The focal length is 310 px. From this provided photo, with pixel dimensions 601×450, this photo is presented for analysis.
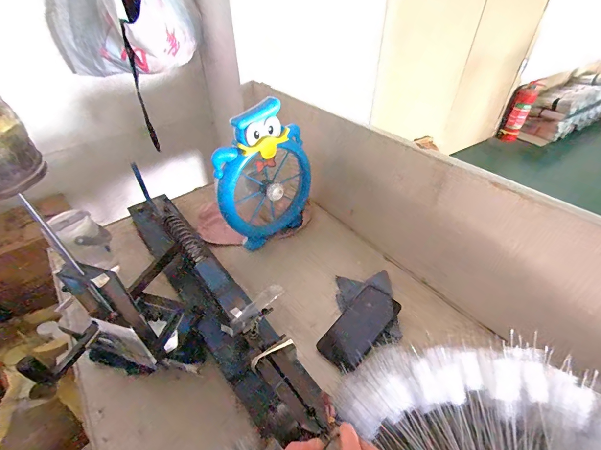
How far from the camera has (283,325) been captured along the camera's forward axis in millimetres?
593

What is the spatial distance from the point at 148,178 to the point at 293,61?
744mm

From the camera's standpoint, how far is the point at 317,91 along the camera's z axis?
132.3 centimetres

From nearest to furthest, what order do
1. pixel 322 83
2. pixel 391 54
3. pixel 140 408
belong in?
pixel 140 408, pixel 322 83, pixel 391 54

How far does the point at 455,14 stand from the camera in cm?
168.0

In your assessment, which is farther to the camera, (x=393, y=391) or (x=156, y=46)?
(x=156, y=46)

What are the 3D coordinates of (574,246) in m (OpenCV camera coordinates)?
(0.361, 0.028, 0.409)

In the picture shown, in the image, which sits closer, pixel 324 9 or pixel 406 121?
pixel 324 9

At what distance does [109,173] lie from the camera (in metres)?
1.276

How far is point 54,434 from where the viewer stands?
51.9 cm

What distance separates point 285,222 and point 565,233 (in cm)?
53.2

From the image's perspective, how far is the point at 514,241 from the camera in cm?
47.4

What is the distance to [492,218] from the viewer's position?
0.487 m

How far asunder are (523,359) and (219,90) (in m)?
1.222

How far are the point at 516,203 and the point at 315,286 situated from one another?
44.0 cm

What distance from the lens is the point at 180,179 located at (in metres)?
1.393

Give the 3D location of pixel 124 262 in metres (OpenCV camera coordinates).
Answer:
(-0.419, 0.089, 0.741)

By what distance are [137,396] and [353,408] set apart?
34.8 centimetres

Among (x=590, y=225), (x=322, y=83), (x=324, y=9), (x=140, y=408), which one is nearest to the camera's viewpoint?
(x=590, y=225)

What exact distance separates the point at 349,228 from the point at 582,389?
1.699 ft

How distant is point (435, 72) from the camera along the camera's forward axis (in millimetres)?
1853

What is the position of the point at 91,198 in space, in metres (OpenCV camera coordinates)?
(-0.866, -0.109, 1.290)
